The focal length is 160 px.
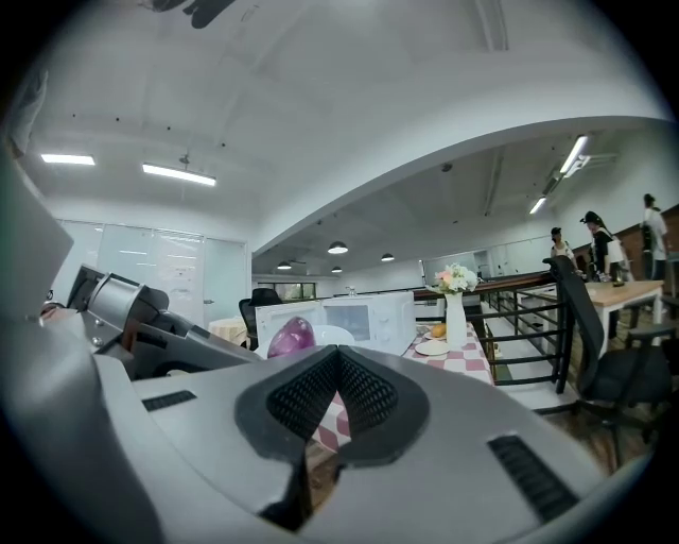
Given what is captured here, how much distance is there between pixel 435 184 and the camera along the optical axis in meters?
2.764

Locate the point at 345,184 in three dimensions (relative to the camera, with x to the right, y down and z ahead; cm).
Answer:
(4.7, -101.6, 177.8)

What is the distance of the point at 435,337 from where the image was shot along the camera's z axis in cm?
70.0

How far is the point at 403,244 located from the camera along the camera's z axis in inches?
208.40

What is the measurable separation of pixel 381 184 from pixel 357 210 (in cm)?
226.3

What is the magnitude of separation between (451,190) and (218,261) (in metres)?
5.239

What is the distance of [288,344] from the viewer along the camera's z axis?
14.2cm

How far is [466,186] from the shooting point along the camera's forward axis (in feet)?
8.770

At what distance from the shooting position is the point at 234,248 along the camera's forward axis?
318.1 centimetres

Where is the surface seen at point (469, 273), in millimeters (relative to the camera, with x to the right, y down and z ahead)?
(520, 16, 551)

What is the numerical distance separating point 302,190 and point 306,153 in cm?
66.6

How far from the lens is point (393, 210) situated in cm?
378.5

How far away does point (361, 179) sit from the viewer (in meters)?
1.628

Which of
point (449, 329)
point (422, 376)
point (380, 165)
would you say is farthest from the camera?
point (380, 165)

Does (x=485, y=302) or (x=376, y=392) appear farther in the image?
(x=485, y=302)

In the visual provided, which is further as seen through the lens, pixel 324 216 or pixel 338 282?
pixel 338 282

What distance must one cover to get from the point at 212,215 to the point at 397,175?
11.961 feet

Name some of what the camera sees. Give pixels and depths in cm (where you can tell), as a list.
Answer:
- eggplant (290, 338)
- microwave (355, 317): 94.2 cm
